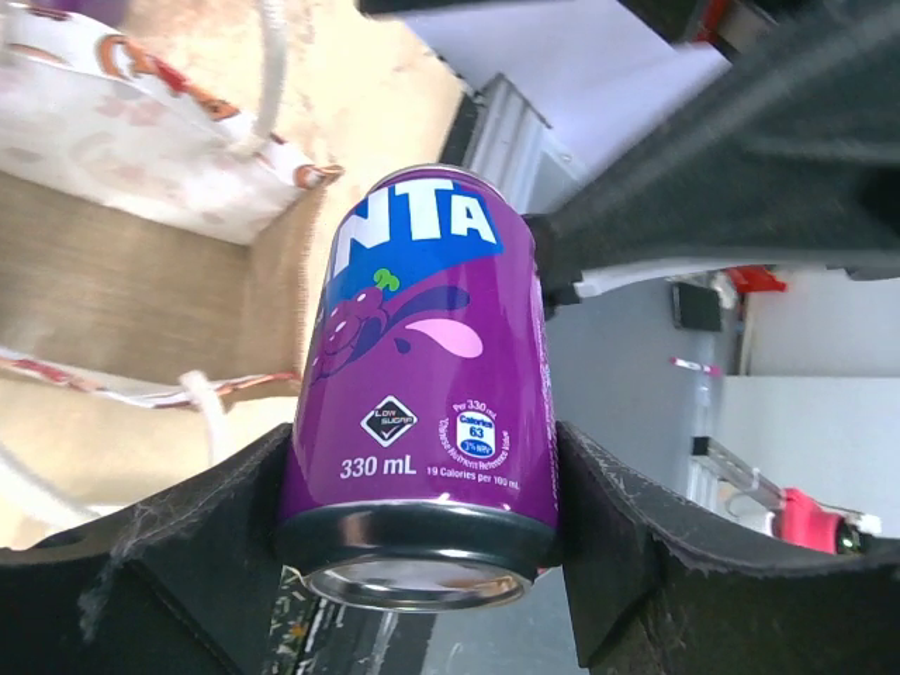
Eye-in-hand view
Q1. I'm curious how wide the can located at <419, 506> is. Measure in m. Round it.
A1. 0.06 m.

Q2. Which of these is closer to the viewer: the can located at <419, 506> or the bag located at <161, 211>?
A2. The can.

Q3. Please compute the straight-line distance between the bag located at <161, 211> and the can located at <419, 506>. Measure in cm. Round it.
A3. 36 cm.

